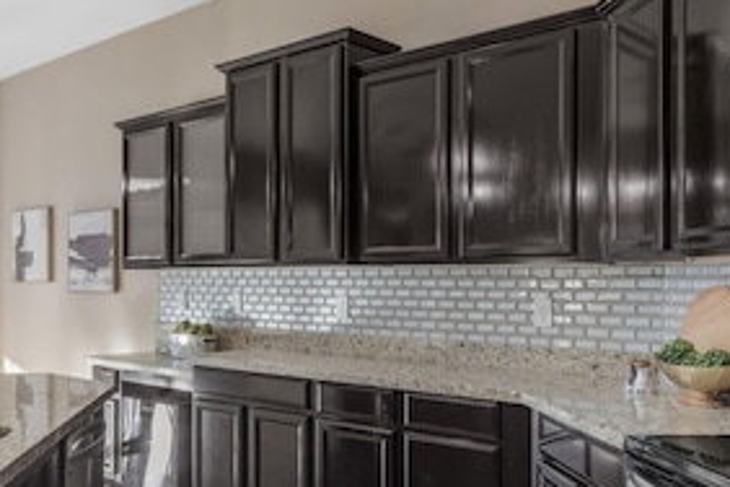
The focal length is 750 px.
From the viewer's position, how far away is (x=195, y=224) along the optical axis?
4463 mm

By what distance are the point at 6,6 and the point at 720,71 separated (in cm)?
443

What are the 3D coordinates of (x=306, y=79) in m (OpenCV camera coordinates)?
(-0.32, -0.84, 3.89)

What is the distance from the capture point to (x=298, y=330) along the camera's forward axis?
4380 millimetres

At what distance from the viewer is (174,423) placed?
4068 mm

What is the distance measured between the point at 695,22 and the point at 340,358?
2.33m

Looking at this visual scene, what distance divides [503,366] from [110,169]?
3428mm

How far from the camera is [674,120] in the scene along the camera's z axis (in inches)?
102

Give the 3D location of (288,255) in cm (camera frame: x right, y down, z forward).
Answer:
(-42, 7, 393)

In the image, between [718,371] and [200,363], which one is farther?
[200,363]

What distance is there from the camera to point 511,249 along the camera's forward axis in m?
3.25

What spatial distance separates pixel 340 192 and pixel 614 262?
1337 mm

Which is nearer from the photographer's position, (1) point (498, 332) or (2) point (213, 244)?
(1) point (498, 332)

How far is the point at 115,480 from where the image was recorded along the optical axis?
15.0 ft

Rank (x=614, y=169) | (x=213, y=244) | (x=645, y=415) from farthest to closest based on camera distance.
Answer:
(x=213, y=244) > (x=614, y=169) > (x=645, y=415)

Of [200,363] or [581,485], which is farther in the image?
[200,363]

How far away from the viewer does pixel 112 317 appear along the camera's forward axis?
5504 mm

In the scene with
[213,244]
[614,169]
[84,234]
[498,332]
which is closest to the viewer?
[614,169]

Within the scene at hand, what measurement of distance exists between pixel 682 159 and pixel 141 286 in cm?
383

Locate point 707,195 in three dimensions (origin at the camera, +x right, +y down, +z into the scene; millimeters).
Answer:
(993, -135, 2403)

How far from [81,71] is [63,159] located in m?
0.72

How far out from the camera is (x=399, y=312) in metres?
3.95

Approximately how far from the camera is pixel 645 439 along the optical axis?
6.74 feet
